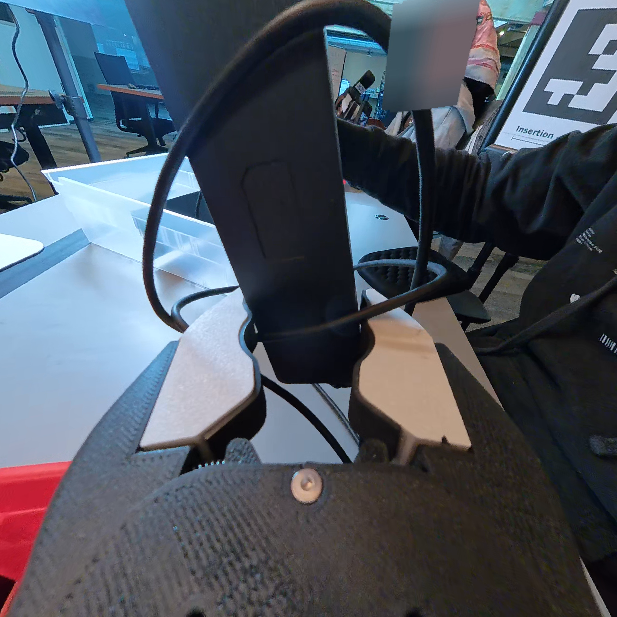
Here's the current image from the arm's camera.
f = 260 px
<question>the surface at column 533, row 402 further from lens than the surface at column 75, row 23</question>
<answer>No</answer>
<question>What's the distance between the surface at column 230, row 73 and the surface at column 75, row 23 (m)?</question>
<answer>7.079</answer>
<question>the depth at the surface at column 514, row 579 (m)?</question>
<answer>0.040</answer>
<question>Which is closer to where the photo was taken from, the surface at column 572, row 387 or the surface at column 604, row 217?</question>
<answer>surface at column 572, row 387</answer>
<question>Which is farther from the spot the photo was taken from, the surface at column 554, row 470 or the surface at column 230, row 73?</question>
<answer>surface at column 554, row 470</answer>
